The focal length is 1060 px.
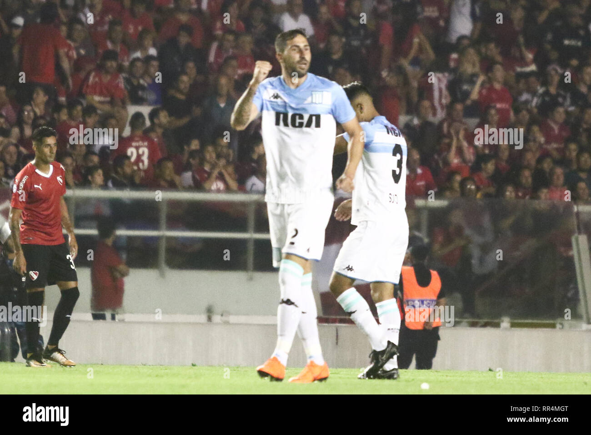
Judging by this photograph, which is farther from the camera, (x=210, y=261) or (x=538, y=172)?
(x=538, y=172)

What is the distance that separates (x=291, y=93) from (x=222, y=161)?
18.5ft

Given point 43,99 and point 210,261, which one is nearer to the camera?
point 210,261

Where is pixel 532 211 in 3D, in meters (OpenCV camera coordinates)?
(2.51, -0.06, 11.17)

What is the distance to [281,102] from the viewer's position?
7008 mm

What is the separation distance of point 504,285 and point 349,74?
490cm

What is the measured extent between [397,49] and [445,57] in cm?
74

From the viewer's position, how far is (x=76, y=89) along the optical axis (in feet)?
47.0

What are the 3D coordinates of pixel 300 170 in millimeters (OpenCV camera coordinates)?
(32, -311, 6984)

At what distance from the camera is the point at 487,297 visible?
11.0m

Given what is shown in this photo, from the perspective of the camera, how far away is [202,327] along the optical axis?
11.0 meters

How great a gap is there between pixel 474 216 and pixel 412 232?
29.1 inches

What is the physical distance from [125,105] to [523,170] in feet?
17.3

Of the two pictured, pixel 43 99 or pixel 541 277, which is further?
pixel 43 99

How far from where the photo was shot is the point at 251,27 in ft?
51.5

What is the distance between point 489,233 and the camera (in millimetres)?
11078

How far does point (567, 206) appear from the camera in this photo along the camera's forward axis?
11.2 meters

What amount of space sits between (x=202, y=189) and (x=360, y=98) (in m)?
3.52

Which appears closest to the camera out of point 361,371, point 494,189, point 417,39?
point 361,371

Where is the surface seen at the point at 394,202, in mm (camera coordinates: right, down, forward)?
(772, -119, 8250)

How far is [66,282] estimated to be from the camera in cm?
938

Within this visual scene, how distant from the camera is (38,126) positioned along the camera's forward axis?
13.0 meters
